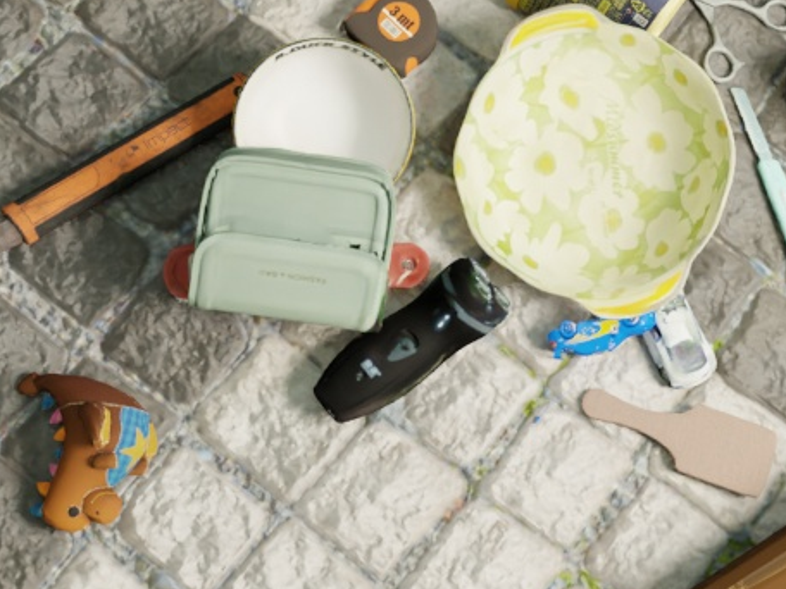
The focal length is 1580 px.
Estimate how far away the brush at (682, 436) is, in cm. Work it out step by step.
Opposite edges: (579, 402), (772, 468)
Physical size parallel to the image plane ≈ 13.9 cm
Size in pixels = √((772 − 579)² + (468 − 402)²) = 204 px
Distance = focal length × physical size ÷ size in pixels = 1580 × 13.9 ÷ 204 = 107.7 cm
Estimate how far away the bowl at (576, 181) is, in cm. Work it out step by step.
Opposite edges: (657, 36), (532, 286)
Physical size parallel to the image plane ≈ 19.2 cm
Size in pixels = √((657 − 532)² + (286 − 36)²) = 280 px
Distance = focal length × physical size ÷ size in pixels = 1580 × 19.2 ÷ 280 = 108.3 cm
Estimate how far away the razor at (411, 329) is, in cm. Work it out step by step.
Opposite edges: (325, 410), (492, 281)
Physical size parallel to the image plane ≈ 13.8 cm
Size in pixels = √((492 − 325)² + (410 − 281)²) = 211 px
Distance = focal length × physical size ÷ size in pixels = 1580 × 13.8 ÷ 211 = 103.3 cm
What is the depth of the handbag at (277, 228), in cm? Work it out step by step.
Opposite edges: (196, 223), (390, 251)
Physical size parallel to the image plane ≈ 12.3 cm
Size in pixels = √((390 − 196)² + (251 − 223)²) = 196 px
Distance = focal length × physical size ÷ size in pixels = 1580 × 12.3 ÷ 196 = 99.2 cm
